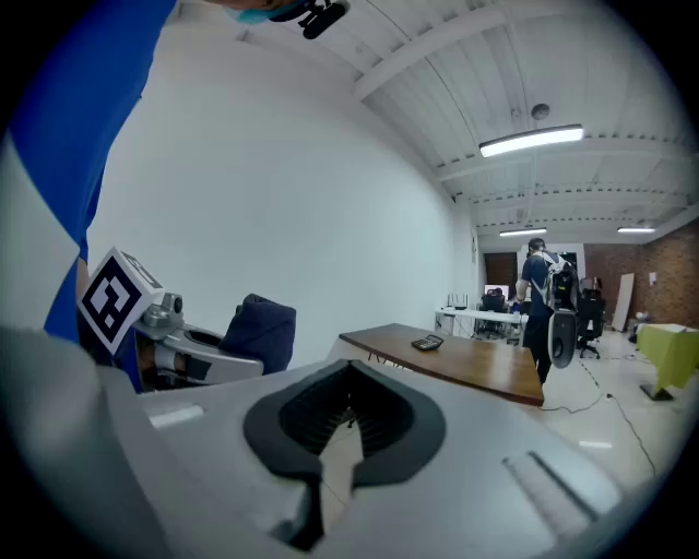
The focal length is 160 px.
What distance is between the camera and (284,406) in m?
0.058

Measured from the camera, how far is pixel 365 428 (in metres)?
0.082

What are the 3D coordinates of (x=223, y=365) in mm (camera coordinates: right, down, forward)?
(-117, 80, 120)

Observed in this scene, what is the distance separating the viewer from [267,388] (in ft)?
0.222

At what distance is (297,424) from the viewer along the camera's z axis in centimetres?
6.4

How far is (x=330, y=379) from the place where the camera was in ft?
0.289

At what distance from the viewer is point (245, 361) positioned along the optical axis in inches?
5.34

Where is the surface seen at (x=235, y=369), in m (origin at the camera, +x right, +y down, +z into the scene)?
(-0.108, 0.086, 0.126)

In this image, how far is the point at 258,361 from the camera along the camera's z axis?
0.145 meters

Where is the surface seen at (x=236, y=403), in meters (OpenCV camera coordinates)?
(-0.050, 0.055, 0.054)

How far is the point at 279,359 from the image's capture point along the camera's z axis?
0.530ft

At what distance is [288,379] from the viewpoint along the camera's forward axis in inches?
3.09
